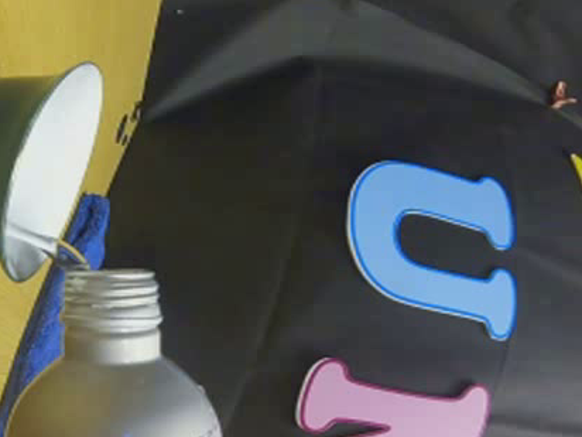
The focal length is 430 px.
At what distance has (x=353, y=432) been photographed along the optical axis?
496 mm

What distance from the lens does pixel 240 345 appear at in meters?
0.526

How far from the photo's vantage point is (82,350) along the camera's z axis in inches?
3.85

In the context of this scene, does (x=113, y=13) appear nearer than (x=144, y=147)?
Yes

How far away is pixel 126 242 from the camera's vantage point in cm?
58.4

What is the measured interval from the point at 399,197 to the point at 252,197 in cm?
23.2

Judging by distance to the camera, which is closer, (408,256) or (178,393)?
(178,393)

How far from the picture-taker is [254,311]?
1.813ft

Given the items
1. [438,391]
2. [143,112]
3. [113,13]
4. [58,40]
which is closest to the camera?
[58,40]

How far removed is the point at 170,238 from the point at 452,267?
1.432 feet

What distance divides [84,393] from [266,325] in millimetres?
468

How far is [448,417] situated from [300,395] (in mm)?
243

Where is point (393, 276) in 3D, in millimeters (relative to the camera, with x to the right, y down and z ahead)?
(152, 81, 596)

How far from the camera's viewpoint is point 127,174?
651mm

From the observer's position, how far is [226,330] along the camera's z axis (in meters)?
0.534

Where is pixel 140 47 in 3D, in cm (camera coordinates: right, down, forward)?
(-16.2, -26.8, 49.9)

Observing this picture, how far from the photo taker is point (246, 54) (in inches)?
27.38

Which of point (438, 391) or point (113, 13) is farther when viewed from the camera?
point (438, 391)

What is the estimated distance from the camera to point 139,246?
0.582 metres

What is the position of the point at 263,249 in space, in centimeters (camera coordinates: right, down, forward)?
(-4.0, 5.0, 60.0)

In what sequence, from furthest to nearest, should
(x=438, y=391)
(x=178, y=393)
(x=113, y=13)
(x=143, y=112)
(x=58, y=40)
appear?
(x=143, y=112), (x=438, y=391), (x=113, y=13), (x=58, y=40), (x=178, y=393)

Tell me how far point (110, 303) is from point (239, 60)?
69.1 cm

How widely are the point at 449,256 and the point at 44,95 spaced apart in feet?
2.030
